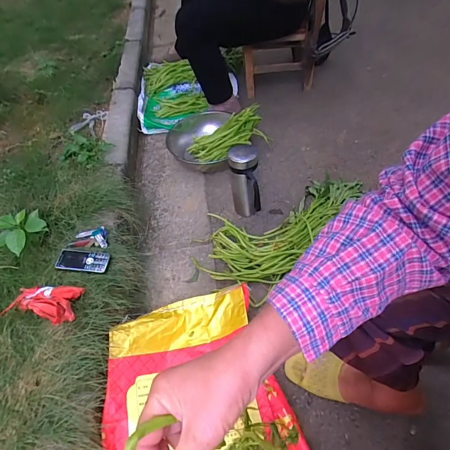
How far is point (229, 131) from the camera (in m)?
1.18
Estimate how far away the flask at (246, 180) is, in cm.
95.5
